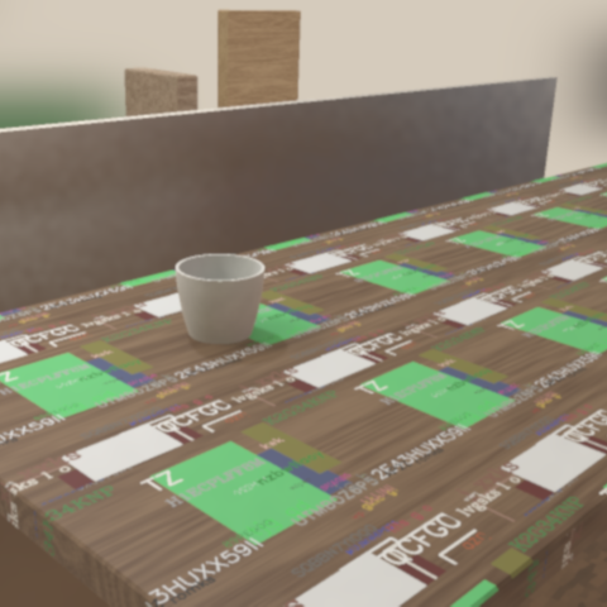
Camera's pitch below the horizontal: 20°
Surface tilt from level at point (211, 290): 87°
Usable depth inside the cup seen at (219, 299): 62 mm
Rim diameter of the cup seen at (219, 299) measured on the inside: 79 mm
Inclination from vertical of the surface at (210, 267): 4°
